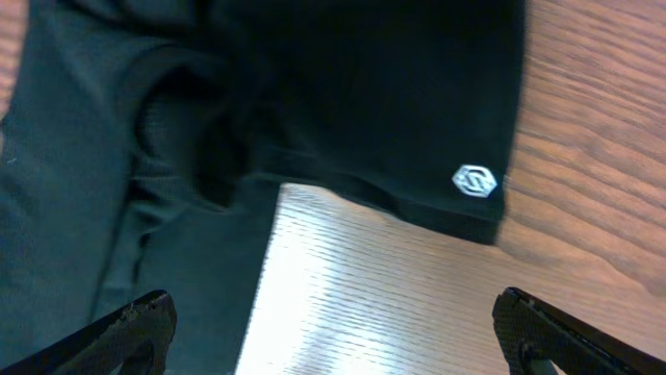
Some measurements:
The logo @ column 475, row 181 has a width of 2.1 centimeters.
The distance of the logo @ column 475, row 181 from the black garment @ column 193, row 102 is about 14.1 centimeters.
